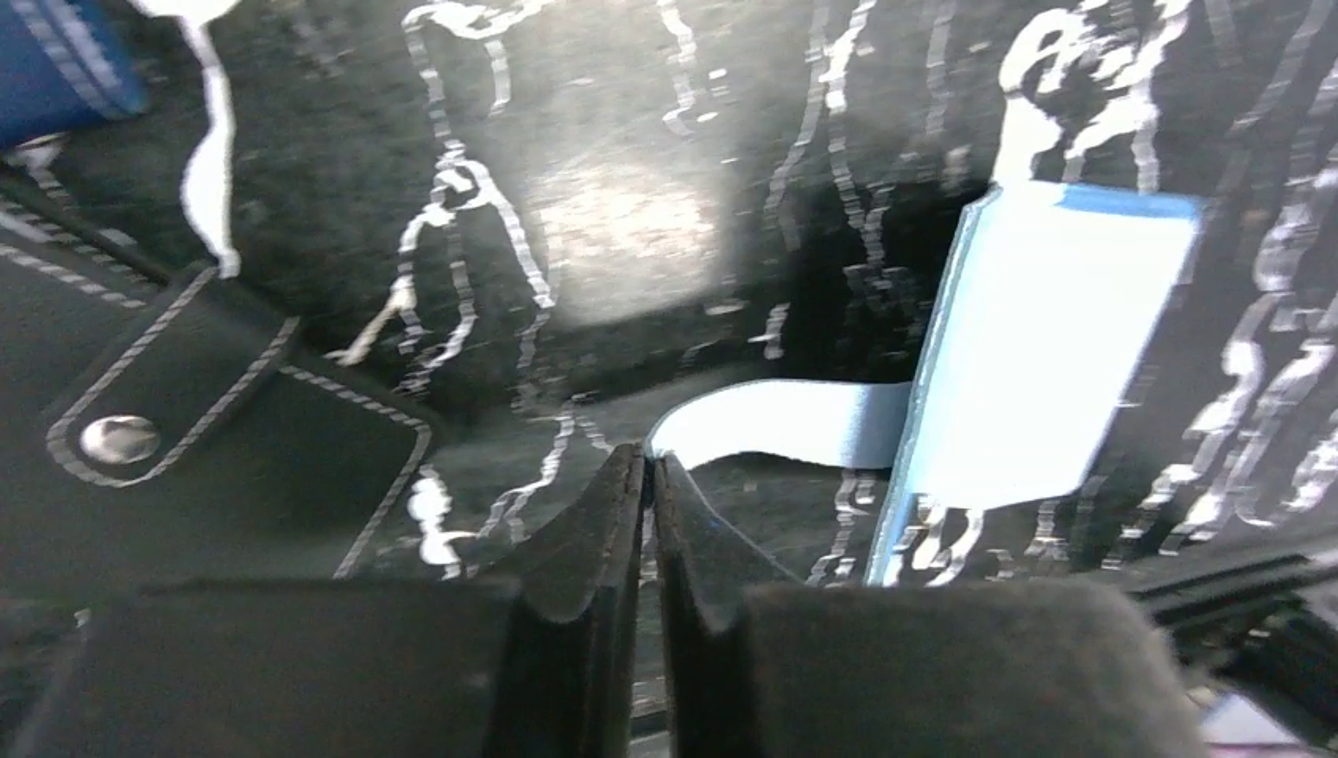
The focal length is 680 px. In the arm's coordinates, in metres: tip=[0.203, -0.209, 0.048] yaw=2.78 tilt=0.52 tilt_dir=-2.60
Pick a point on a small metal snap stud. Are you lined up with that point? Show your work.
Small metal snap stud: at (119, 441)
Going straight down, the gripper lands at: (602, 395)
Gap right in the picture: about -0.096 m
Gap up in the picture: about 0.019 m (measured parallel to the ground, though from here the point appears below the landing spot)
Picture right, in the arm's axes = (cos(yaw), sin(yaw)) = (cos(2.78), sin(2.78)) = (-0.935, 0.354)
Picture up, in the arm's axes = (-sin(yaw), cos(yaw)) = (-0.354, -0.935)
Move = gap right * picture right + gap up * picture up = -0.096 * (-0.935, 0.354) + 0.019 * (-0.354, -0.935) = (0.083, -0.052) m
Target = tip + move = (0.203, -0.209) + (0.083, -0.052) = (0.286, -0.261) m
Length of the move = sqrt(0.083^2 + (-0.052)^2) = 0.098 m
Lined up (within 0.02 m)? 0.098 >= 0.02, so no
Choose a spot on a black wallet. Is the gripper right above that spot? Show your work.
Black wallet: at (210, 458)
Going straight down, the gripper lands at: (602, 395)
Gap right in the picture: about -0.084 m
Gap up in the picture: about 0.010 m (measured parallel to the ground, though from here the point appears below the landing spot)
Picture right, in the arm's axes = (cos(yaw), sin(yaw)) = (cos(2.78), sin(2.78)) = (-0.935, 0.354)
Picture up, in the arm's axes = (-sin(yaw), cos(yaw)) = (-0.354, -0.935)
Move = gap right * picture right + gap up * picture up = -0.084 * (-0.935, 0.354) + 0.010 * (-0.354, -0.935) = (0.075, -0.039) m
Target = tip + move = (0.203, -0.209) + (0.075, -0.039) = (0.278, -0.248) m
Length of the move = sqrt(0.075^2 + (-0.039)^2) = 0.085 m
Lined up (within 0.02 m)? 0.085 >= 0.02, so no
